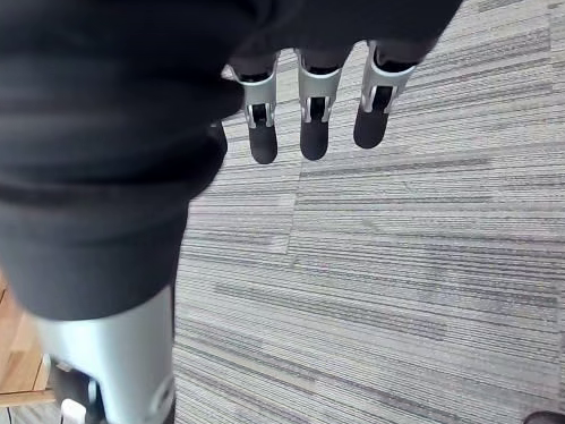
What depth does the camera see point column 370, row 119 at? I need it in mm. 166 mm
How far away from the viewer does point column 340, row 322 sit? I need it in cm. 60 cm
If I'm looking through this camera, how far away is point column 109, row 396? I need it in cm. 7 cm
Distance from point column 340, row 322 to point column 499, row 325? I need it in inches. 9 in
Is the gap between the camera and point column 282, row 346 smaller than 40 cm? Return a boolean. false
